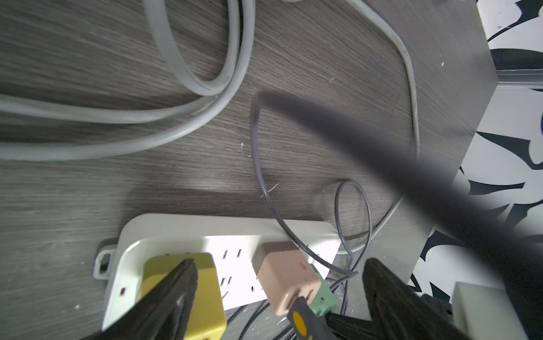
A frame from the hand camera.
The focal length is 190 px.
Question: Can you tell me the distance from the gripper's fingers to the yellow charger seen at column 206, row 326? Measure in m. Leave out the unit.
Answer: 0.051

Question: What two moves in the plane perpendicular to the gripper's axis would put the TCP in line with the green charger seen at column 323, row 305? Measure in m.
Answer: right: 0.042 and down: 0.095

Question: find the forward offset of the white power strip from the fingertips along the gripper's pointing direction
Measure in m. Leave out the unit.
Answer: 0.026

Question: Where is the white power strip left-right relative to the gripper fingers, and how far? Measure in m.
Answer: left: 0.077

Question: How much approach distance remains between the fingertips and the green charger seen at column 323, row 305? Measure in m. Leave out the unit.
Answer: 0.036

